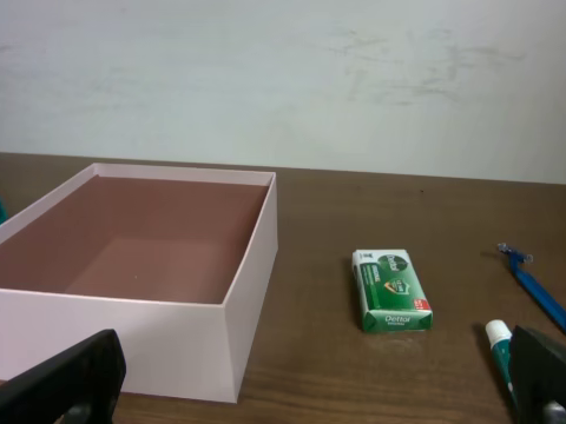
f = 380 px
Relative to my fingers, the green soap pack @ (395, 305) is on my right.
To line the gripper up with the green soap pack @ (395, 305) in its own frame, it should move 3in to the right and 5in down.
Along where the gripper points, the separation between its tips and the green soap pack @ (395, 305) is 7in.
